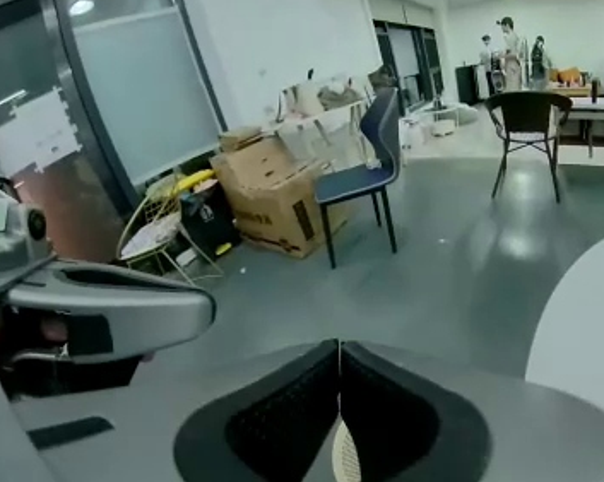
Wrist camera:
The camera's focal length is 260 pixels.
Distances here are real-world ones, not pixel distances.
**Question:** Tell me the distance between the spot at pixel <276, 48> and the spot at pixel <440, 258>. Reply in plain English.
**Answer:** The real-world distance between the spot at pixel <276, 48> and the spot at pixel <440, 258> is approximately 2.22 m.

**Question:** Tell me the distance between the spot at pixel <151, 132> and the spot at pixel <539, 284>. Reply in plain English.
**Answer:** The real-world distance between the spot at pixel <151, 132> and the spot at pixel <539, 284> is approximately 2.65 m.

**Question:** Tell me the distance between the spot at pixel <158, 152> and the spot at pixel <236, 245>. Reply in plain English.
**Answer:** The real-world distance between the spot at pixel <158, 152> and the spot at pixel <236, 245> is approximately 0.99 m.

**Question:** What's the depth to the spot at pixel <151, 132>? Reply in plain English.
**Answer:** The distance between the lens and the spot at pixel <151, 132> is 1.83 m.

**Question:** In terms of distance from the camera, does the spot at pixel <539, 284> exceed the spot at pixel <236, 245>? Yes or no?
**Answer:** No.

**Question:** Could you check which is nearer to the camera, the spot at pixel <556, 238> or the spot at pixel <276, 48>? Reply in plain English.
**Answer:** Of the spot at pixel <556, 238> and the spot at pixel <276, 48>, the camera is closer to the spot at pixel <556, 238>.

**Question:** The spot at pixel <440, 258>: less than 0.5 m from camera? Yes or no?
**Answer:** No.

